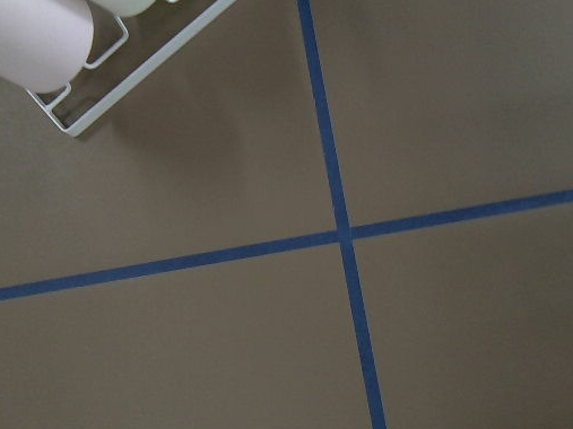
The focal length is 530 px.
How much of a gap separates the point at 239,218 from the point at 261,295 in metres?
0.062

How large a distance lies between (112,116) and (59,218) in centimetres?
9.3

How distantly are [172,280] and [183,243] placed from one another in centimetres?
3.0

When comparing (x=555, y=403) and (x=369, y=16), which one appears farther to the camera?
(x=369, y=16)

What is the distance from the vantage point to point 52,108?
444mm

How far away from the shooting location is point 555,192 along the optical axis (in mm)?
387

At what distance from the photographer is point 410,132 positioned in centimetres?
40.7

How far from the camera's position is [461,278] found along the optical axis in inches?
15.16

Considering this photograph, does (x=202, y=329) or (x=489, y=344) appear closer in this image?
(x=489, y=344)

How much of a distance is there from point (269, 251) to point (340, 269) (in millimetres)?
56

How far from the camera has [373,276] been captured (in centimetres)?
39.3

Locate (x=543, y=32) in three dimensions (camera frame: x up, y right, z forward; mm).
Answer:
(142, 200, 407)

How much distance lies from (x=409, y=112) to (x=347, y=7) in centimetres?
10.2

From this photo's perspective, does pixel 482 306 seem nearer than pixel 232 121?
Yes

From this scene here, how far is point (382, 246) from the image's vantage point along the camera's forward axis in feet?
1.299

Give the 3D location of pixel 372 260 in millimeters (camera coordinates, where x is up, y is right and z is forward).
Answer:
(-35, 65, 395)

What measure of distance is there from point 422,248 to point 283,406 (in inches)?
6.18

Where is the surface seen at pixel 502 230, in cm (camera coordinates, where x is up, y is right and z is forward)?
(-1.2, 16.1, 38.7)

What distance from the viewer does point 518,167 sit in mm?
393

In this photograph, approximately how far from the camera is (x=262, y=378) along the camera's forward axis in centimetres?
39.1

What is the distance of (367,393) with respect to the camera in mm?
380
